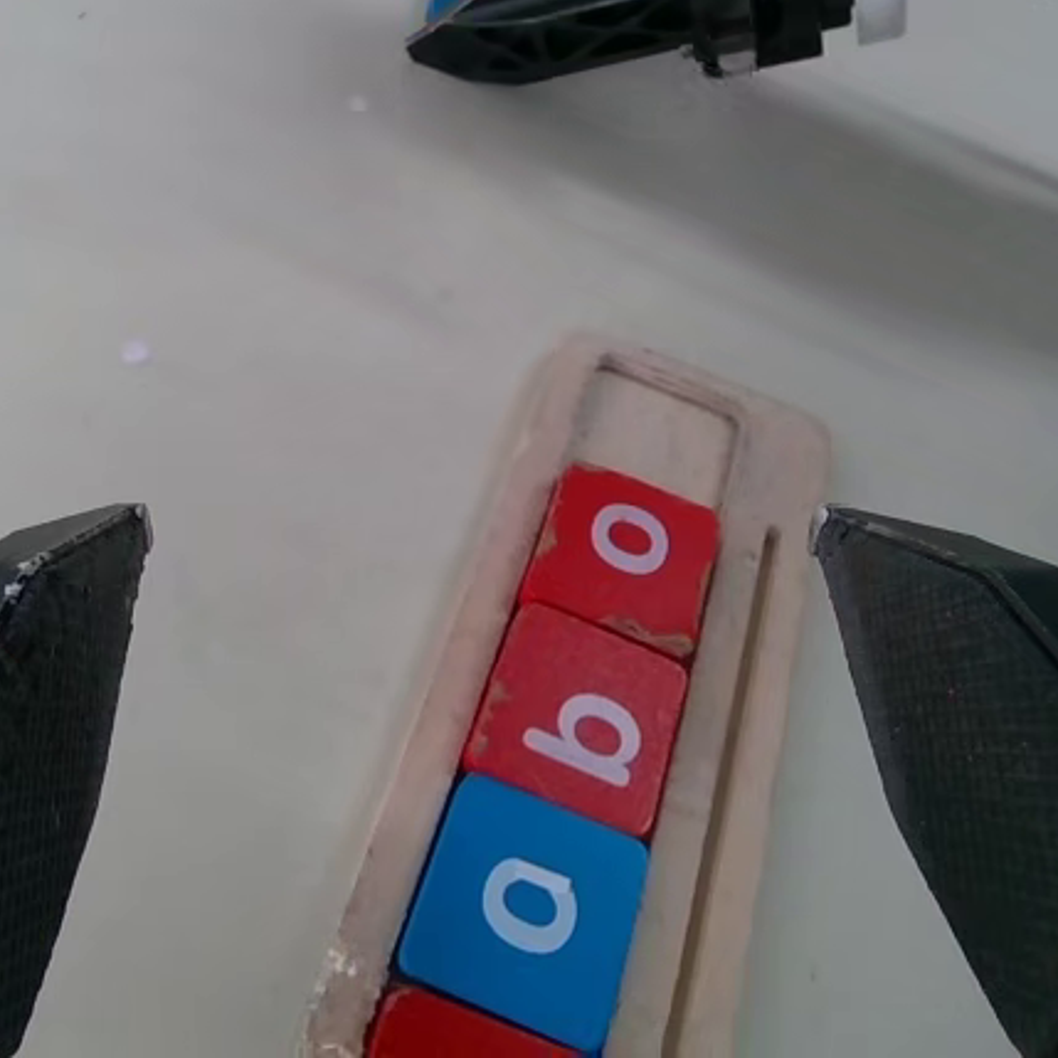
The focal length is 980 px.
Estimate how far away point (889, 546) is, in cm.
8.8
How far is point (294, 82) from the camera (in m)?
0.234
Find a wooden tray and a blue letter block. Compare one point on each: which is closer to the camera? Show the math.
Wooden tray: pixel (627, 410), depth ~ 20.0 cm
Blue letter block: pixel (529, 898), depth ~ 14.0 cm
Compare the depths: 14.0 < 20.0
Closer: blue letter block
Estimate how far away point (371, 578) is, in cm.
17.5
